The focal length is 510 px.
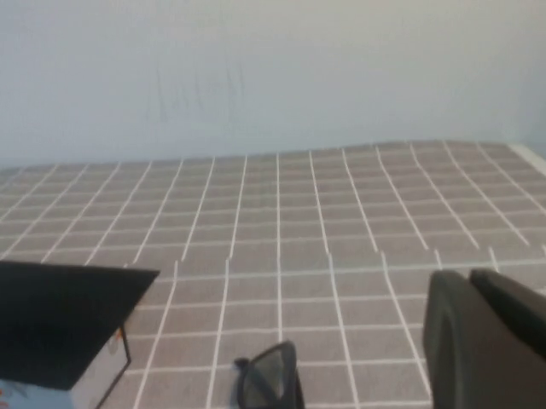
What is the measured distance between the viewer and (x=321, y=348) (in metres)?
0.38

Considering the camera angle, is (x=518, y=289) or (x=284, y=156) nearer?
(x=518, y=289)

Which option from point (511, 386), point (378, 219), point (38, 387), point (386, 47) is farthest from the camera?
point (386, 47)

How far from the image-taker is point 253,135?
2.517 feet

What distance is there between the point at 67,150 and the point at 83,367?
529 millimetres

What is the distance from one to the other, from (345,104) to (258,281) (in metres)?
0.38

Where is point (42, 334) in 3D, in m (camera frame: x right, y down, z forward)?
(-0.154, 0.086, 0.357)

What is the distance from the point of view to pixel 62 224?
1.975 ft

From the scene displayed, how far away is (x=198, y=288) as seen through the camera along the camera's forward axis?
46.5 cm

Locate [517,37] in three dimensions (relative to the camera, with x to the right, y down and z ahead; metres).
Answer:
(0.344, -0.236, 0.707)

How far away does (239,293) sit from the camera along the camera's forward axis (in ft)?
1.49

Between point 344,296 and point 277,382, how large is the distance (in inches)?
4.53

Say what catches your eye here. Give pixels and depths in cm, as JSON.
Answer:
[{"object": "pale wall", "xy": [273, 68], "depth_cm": 71.9}]

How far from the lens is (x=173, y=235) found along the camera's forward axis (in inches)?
22.15

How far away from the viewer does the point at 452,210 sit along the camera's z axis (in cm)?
58.6

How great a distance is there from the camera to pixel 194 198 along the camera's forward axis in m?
0.65

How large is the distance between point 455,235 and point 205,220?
27.2 centimetres

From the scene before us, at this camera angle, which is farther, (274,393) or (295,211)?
(295,211)
